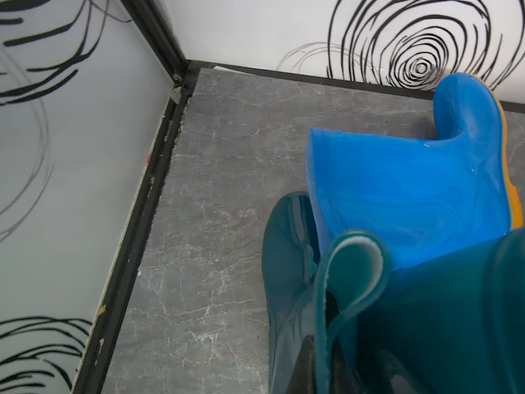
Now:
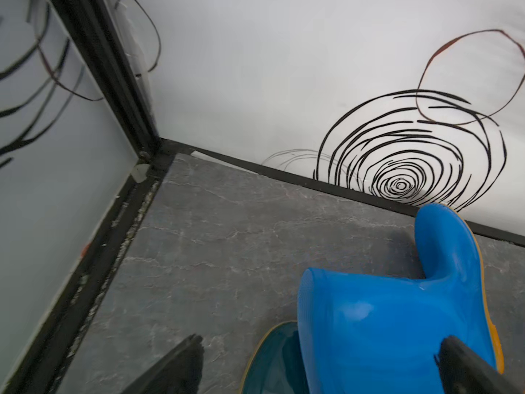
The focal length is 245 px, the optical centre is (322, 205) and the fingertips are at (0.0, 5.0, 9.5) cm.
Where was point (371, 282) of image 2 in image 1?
[371, 139]
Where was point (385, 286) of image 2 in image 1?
[386, 143]
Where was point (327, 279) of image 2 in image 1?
[325, 136]
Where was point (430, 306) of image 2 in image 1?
[435, 161]
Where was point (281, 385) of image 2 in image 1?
[294, 228]
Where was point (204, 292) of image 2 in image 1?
[237, 177]
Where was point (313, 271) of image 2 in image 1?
[313, 132]
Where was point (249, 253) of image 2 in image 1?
[271, 146]
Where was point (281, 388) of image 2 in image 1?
[293, 230]
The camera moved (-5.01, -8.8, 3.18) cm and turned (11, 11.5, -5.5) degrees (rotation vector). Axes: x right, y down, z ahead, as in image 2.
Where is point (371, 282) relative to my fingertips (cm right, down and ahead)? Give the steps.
In image 1: (371, 139)
Lens distortion: small, but non-square pixels can throw off triangulation
Depth by eye ≈ 25.9 cm
Right of the camera ≈ 5.2 cm
Down from the camera ≈ 7.7 cm
From the fingertips = (right, down, depth) - fingertips = (5.2, 7.7, 25.9) - (0.0, 5.0, 9.5) = (5.2, 2.7, 16.4) cm
Would closing now pinch that exact spot? no
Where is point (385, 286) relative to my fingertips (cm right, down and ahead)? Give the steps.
In image 1: (386, 143)
Lens distortion: small, but non-square pixels can throw off triangulation
Depth by eye ≈ 26.4 cm
Right of the camera ≈ 6.8 cm
Down from the camera ≈ 8.2 cm
From the fingertips = (right, down, depth) - fingertips = (6.8, 8.2, 26.4) - (0.0, 5.0, 9.5) = (6.8, 3.2, 16.9) cm
Would closing now pinch that exact spot? no
